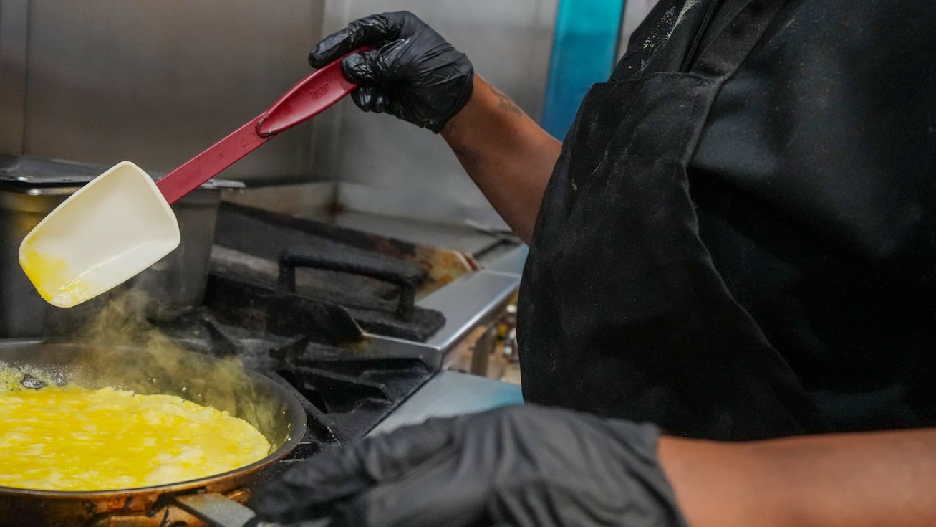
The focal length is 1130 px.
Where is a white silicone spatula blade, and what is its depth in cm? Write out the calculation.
Location: (99, 236)
Edges: (34, 282), (162, 196)
Size in pixels = √((162 - 34)² + (282 - 196)²) = 154 px
Real size ≈ 9.9 cm
Depth = focal length × real size / size in pixels = 1130 × 9.9 / 154 = 72.6 cm
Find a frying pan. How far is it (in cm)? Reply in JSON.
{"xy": [88, 507], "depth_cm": 53.2}
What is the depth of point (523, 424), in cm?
44.8
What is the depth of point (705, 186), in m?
0.62
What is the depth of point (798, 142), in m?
0.57
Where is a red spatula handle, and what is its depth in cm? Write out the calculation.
Location: (259, 131)
Edges: (160, 193), (341, 76)
Size in pixels = √((341 - 160)² + (193 - 76)²) = 216 px
Real size ≈ 14.5 cm
Depth = focal length × real size / size in pixels = 1130 × 14.5 / 216 = 75.9 cm
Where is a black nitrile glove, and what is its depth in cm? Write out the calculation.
Location: (401, 68)
Edges: (328, 37), (470, 98)
Size in pixels = √((470 - 328)² + (98 - 37)²) = 155 px
Real size ≈ 11.5 cm
Depth = focal length × real size / size in pixels = 1130 × 11.5 / 155 = 83.8 cm
